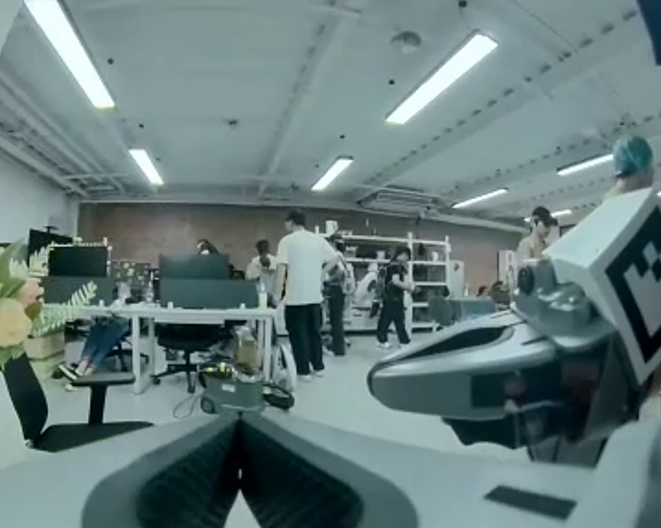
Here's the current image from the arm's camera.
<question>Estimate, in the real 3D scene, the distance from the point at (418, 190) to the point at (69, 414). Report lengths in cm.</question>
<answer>about 618.4 cm</answer>
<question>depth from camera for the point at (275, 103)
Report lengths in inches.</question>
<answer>about 110.0 in</answer>
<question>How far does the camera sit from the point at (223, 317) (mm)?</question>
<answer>about 2153 mm</answer>
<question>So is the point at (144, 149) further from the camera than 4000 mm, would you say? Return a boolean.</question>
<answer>false</answer>
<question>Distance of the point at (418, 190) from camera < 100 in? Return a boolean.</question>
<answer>false</answer>
